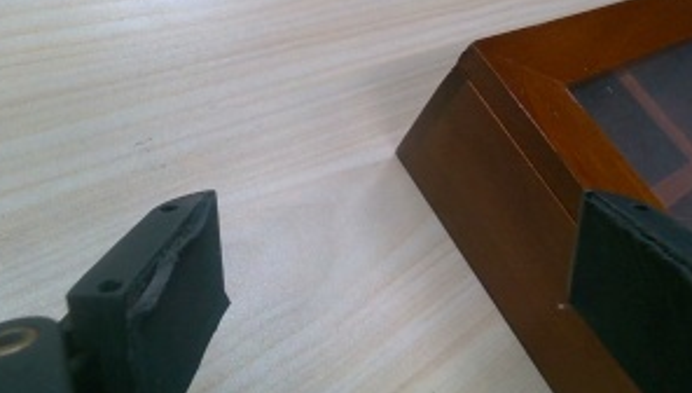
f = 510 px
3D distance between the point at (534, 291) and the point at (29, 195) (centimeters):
16.0
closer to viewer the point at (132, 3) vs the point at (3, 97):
point at (3, 97)
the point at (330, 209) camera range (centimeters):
18.1
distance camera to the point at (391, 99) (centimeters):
21.5
